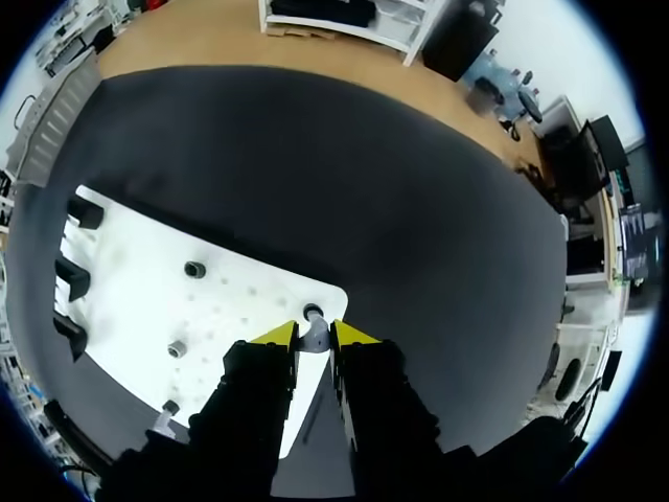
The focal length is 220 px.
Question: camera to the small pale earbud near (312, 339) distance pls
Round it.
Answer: around 0.10 meters

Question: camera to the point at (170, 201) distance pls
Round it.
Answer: around 0.14 meters

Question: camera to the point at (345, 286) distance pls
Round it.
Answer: around 0.15 meters

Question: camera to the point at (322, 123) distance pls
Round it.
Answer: around 0.16 meters

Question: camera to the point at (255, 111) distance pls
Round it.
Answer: around 0.16 meters

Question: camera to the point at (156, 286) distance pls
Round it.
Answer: around 0.13 meters

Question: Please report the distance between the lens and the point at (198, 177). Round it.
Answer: around 0.15 meters

